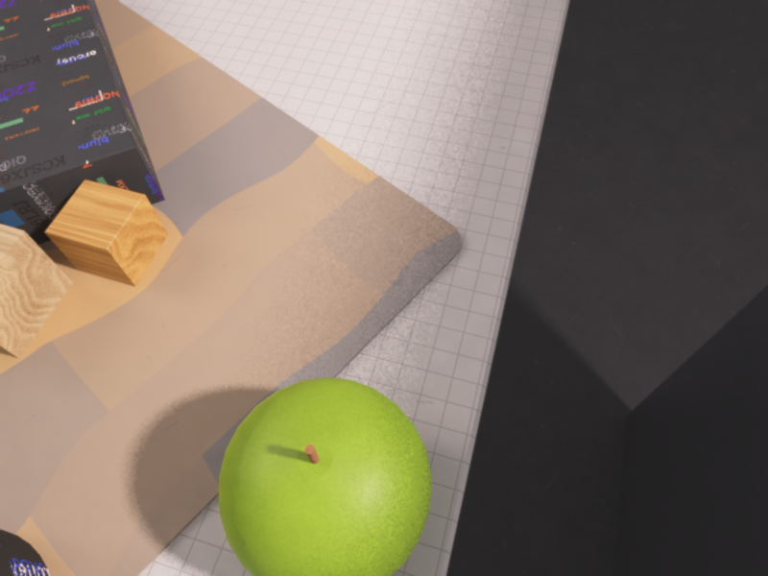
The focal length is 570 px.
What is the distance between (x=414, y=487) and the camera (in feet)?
0.532

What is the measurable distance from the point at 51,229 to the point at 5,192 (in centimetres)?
2.7

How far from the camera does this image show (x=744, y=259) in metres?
1.041

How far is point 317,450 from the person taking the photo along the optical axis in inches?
6.13

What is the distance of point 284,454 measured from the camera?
15.6 cm

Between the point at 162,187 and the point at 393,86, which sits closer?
the point at 162,187

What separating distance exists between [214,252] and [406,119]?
12.5cm

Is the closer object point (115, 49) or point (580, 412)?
point (115, 49)

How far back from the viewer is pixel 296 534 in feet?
0.489

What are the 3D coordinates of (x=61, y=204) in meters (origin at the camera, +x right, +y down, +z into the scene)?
(-0.143, -0.037, 0.253)

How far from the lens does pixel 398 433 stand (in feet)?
0.548

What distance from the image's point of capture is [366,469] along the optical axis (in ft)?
0.507

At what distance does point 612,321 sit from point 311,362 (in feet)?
2.828

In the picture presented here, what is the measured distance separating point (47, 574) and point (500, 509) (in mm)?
738

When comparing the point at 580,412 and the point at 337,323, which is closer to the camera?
the point at 337,323

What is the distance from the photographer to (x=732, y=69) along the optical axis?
1303 mm

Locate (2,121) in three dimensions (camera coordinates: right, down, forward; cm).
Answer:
(-17.1, -7.5, 25.6)
